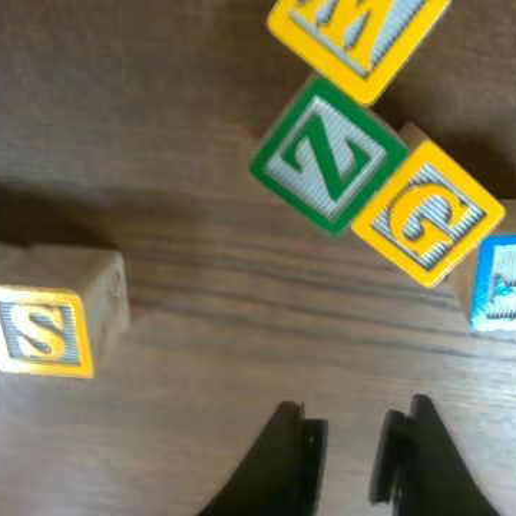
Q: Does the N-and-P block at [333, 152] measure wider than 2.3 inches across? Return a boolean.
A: False
